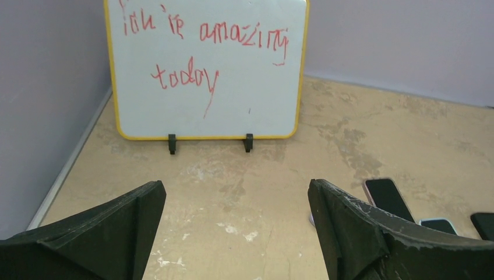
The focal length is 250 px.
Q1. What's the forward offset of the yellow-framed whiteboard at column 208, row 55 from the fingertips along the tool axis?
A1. The axial distance from the jaws to the yellow-framed whiteboard at column 208, row 55 is 13.1 in.

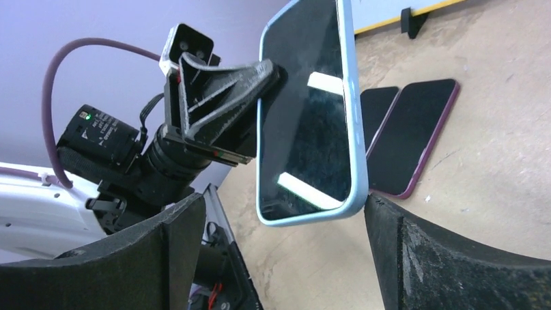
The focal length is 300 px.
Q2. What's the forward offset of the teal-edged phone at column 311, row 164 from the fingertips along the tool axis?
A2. The axial distance from the jaws to the teal-edged phone at column 311, row 164 is 0.6 in.

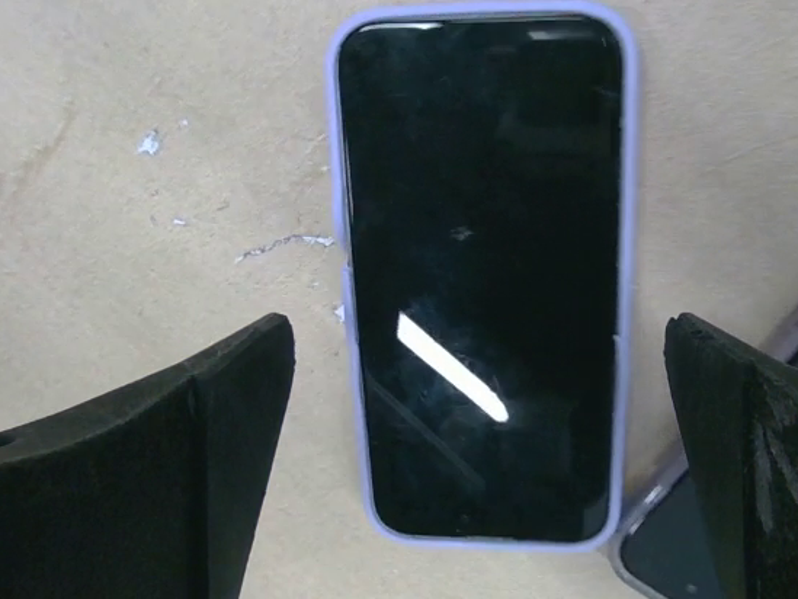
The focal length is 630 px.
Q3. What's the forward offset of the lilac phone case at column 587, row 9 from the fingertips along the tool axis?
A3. The axial distance from the jaws to the lilac phone case at column 587, row 9 is 2.5 in.

